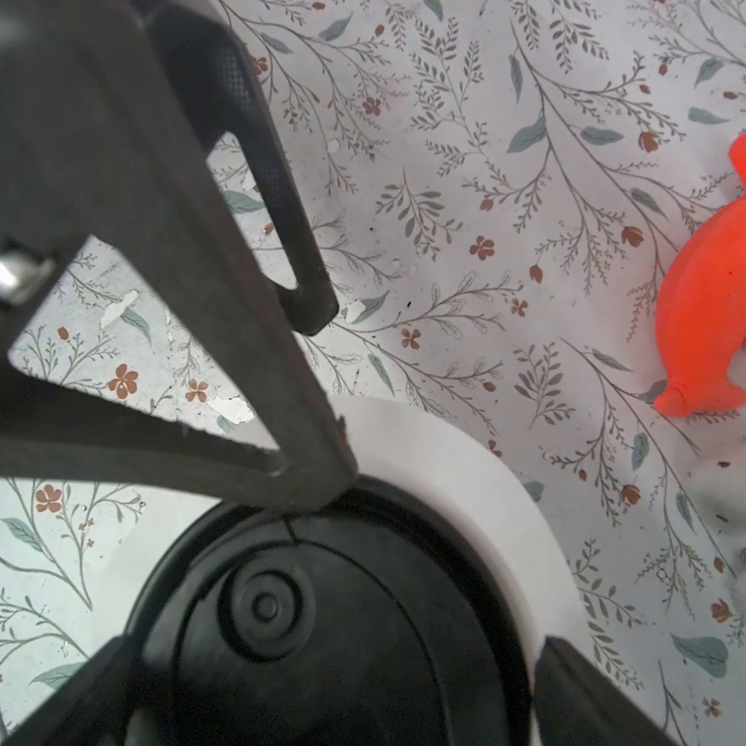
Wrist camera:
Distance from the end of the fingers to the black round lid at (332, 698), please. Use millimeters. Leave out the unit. 8
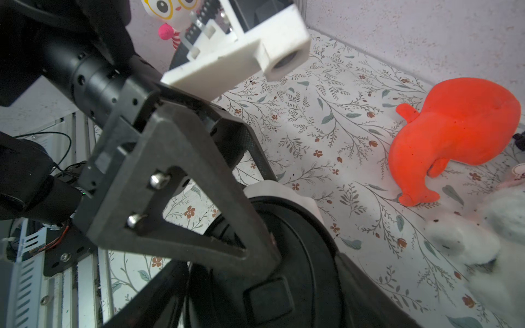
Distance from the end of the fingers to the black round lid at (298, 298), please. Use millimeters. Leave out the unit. 22
